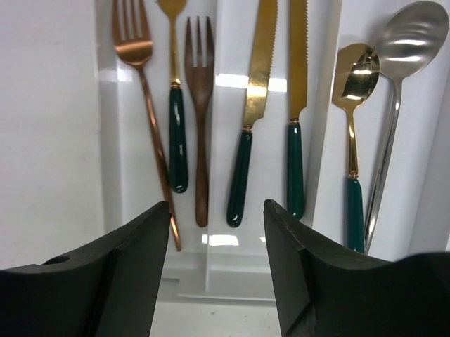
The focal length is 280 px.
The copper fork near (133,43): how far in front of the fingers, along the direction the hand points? About 115 millimetres
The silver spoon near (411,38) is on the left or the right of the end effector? Right
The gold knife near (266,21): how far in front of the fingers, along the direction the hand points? About 133 millimetres
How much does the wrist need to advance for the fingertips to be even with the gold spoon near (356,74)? About 99 millimetres
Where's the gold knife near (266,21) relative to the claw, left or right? Right
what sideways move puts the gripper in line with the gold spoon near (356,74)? Right 100 millimetres
